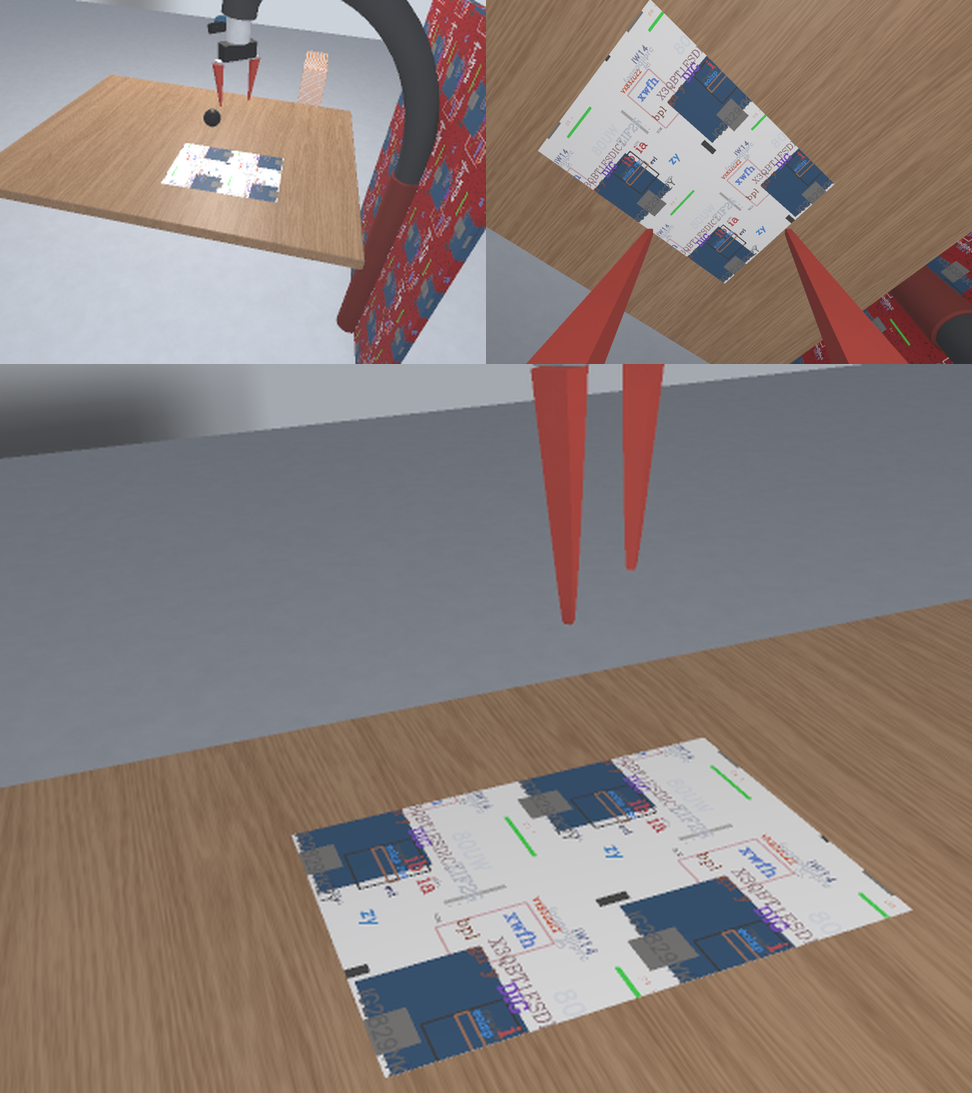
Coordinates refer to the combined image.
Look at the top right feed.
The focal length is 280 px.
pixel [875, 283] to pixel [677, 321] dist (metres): 0.308
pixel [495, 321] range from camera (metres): 1.222
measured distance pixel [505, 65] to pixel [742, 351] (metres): 0.508
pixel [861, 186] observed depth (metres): 0.364
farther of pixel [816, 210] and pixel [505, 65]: pixel [816, 210]
